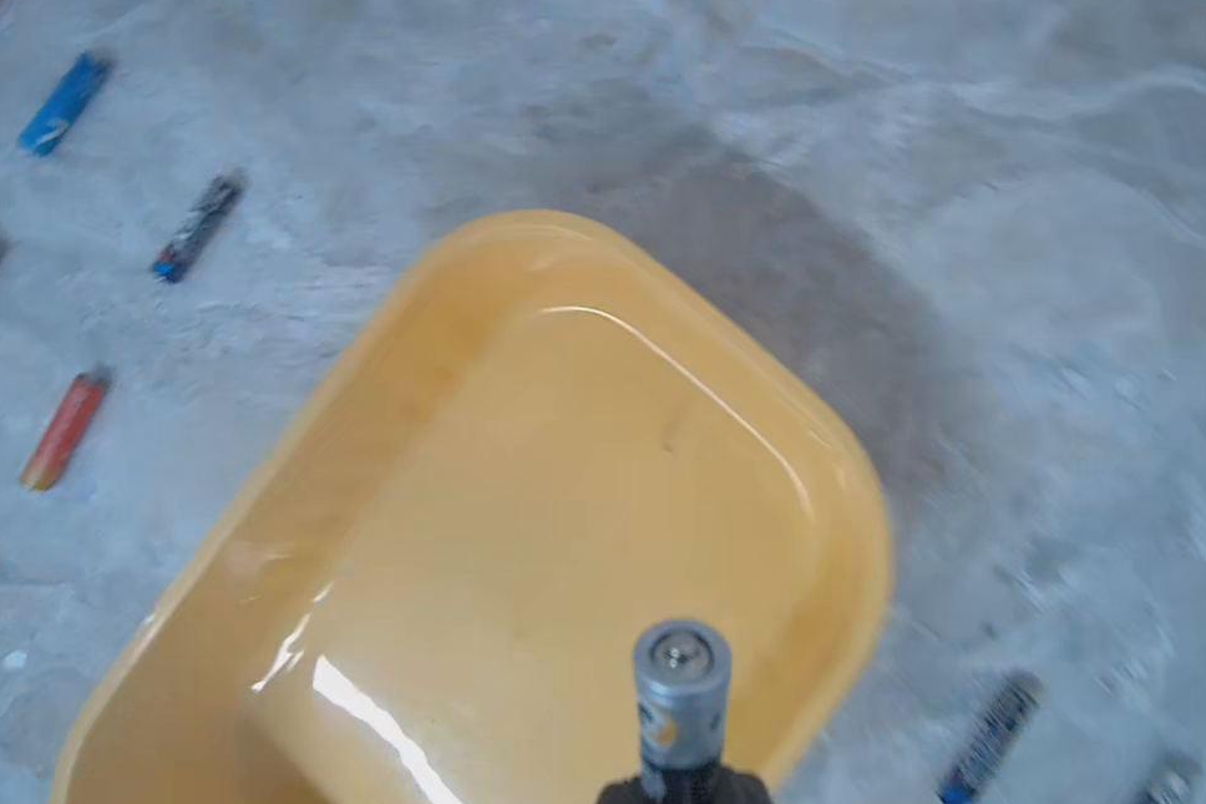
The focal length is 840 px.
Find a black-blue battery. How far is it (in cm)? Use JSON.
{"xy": [85, 75], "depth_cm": 34.1}
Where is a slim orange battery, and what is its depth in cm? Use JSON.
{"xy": [85, 397], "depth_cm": 32.5}
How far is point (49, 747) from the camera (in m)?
0.32
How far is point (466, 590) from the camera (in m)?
0.30
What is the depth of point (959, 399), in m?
0.29
